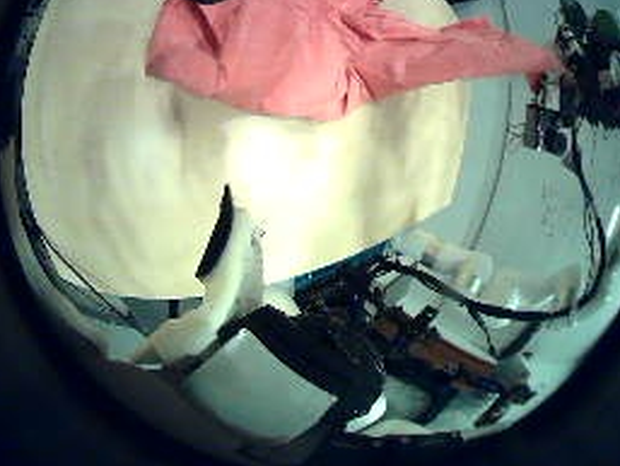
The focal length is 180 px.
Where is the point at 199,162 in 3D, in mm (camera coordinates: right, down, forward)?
(-127, -65, 181)

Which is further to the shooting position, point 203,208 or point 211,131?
point 203,208

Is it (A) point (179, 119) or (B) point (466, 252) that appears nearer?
(A) point (179, 119)

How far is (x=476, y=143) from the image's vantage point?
757mm

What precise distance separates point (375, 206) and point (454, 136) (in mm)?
455

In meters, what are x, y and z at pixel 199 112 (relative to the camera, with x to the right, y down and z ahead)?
(-0.123, -0.110, 0.147)

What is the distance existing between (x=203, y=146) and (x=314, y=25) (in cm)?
19.7

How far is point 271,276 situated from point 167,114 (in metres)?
0.284

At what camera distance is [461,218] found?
104.3 cm

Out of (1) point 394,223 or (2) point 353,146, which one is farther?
(1) point 394,223

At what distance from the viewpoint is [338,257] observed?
409 mm

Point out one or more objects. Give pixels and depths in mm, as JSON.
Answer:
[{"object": "cloth", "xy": [329, 44], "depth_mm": 138}]

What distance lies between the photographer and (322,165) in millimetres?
259

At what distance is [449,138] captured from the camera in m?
0.448

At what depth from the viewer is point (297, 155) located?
232 millimetres

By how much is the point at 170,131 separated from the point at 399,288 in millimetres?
1611

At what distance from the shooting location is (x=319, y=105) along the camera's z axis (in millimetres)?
183

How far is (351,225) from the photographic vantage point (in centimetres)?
37.3
